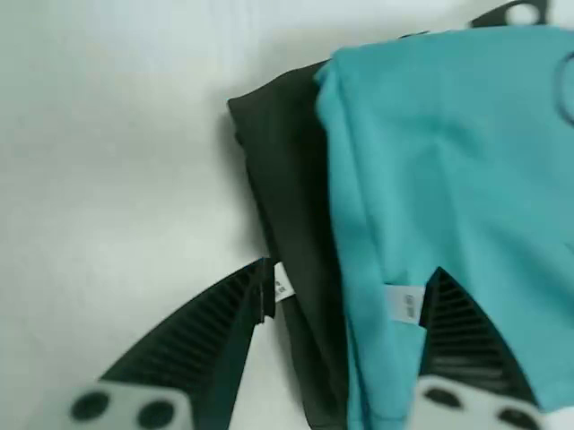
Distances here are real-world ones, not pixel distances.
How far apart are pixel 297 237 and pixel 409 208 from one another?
4.9 cm

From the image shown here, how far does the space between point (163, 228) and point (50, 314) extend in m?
0.074

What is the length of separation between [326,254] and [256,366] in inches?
3.07

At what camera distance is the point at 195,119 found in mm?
190

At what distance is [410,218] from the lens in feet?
0.546

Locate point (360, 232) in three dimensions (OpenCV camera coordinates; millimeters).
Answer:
(25, 7, 158)

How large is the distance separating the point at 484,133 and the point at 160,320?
175 millimetres

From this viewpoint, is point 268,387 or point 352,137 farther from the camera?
point 268,387

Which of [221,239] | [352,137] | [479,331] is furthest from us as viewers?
[221,239]

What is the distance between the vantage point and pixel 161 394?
7.5cm

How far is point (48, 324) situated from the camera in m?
0.207

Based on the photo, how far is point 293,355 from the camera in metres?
0.203

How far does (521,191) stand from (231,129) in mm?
130

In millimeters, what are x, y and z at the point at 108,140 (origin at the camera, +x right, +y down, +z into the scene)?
(-88, -36, 192)

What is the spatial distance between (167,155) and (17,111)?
7.2 cm

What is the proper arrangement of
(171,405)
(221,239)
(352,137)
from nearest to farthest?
1. (171,405)
2. (352,137)
3. (221,239)

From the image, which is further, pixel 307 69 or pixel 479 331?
pixel 307 69

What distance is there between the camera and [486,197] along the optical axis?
0.169m

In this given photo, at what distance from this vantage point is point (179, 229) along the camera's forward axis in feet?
0.650

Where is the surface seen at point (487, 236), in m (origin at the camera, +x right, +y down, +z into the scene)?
(0.080, 0.009, 0.170)

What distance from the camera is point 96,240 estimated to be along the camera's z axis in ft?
0.653

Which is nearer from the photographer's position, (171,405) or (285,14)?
(171,405)

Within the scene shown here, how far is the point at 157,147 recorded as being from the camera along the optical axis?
192mm
